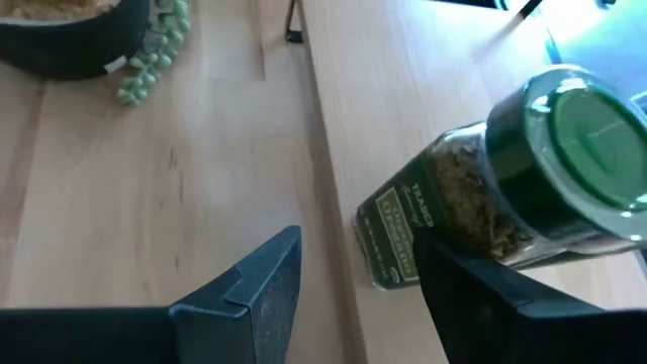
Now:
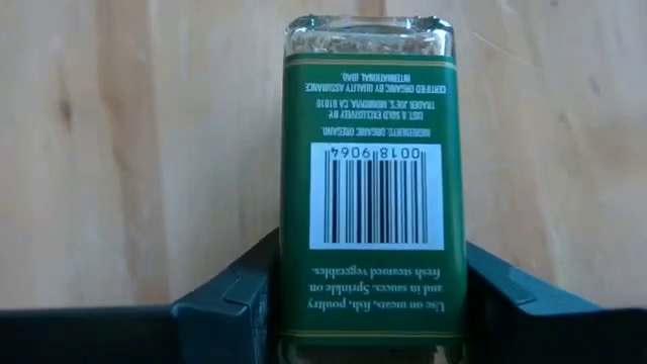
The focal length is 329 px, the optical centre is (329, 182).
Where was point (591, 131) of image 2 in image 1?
[160, 296]
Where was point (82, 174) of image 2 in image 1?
out of view
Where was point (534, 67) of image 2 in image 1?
[128, 248]
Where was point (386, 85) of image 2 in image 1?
out of view
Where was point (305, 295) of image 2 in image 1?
moved
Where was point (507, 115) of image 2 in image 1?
[97, 284]
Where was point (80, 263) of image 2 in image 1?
out of view
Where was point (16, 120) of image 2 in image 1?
out of view
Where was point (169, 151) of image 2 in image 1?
out of view
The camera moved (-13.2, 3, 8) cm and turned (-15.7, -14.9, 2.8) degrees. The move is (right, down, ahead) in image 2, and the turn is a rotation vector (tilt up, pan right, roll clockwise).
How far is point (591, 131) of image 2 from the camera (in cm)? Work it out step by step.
Match in image 1: (160, 296)
Lens distortion: small
Corrected for the turn = (160, 296) rotated by (15.7, 14.9, -2.8) degrees = (266, 201)
Shift in x = 266 - 591 = -325 px
Pixels from centre = 266 - 329 = -63 px
Depth = (focal length * move right - pixels from centre * move ahead) / shift = (329 * (-13.2) - (-63) * 8) / (-325) = (-4342.8 - (-504)) / (-325) = -3838.8 / (-325) = 11.8 cm
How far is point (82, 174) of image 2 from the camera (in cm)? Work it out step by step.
Match in image 1: out of view, so can't triangulate
Estimated depth ~ 11.1 cm
